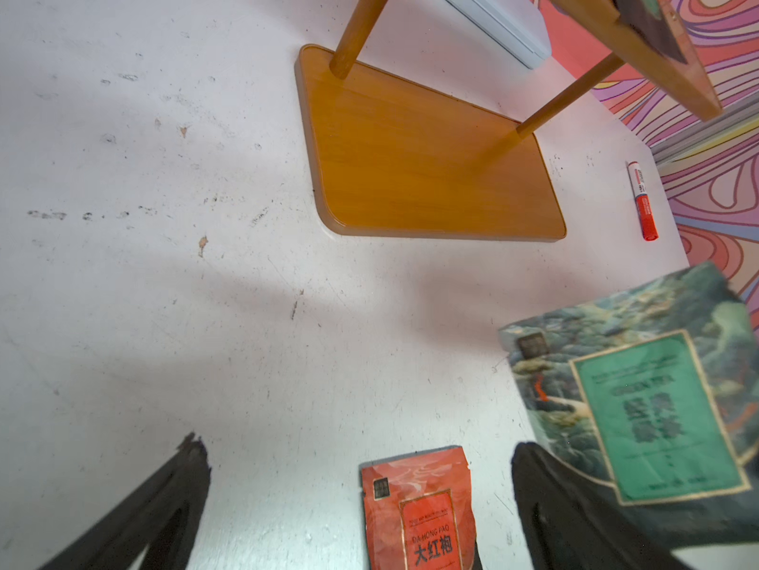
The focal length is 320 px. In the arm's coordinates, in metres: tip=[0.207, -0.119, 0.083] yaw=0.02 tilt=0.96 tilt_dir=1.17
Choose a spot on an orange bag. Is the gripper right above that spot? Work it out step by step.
Orange bag: at (420, 517)
Where the gripper would land: (282, 443)
Error right in the picture ≈ 0.080 m
Error up in the picture ≈ -0.038 m
Picture right, in the arm's axes = (cos(yaw), sin(yaw)) = (cos(0.02), sin(0.02)) = (1.000, 0.020)
Picture up, in the arm's axes = (-sin(yaw), cos(yaw)) = (-0.020, 1.000)
Move = error right * picture right + error up * picture up = 0.080 * (1.000, 0.020) + (-0.038) * (-0.020, 1.000) = (0.081, -0.036) m
Goal = tip + move = (0.207, -0.119) + (0.081, -0.036) = (0.288, -0.155) m
Length of the move = sqrt(0.081^2 + (-0.036)^2) = 0.089 m
Lined up (within 0.02 m)? 0.089 >= 0.02, so no
